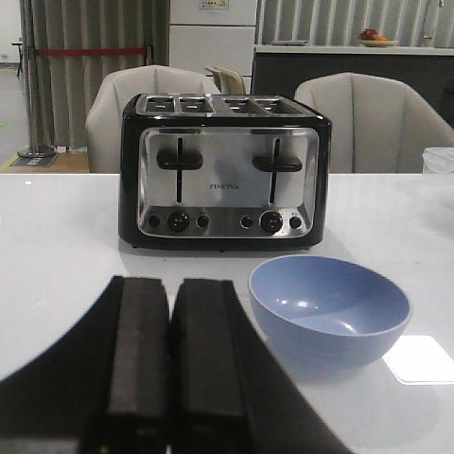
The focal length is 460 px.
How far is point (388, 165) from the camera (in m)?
1.452
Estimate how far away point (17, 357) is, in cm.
40.3
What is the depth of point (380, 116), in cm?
145.7
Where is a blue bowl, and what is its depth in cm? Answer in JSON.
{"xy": [330, 309], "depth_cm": 45.4}
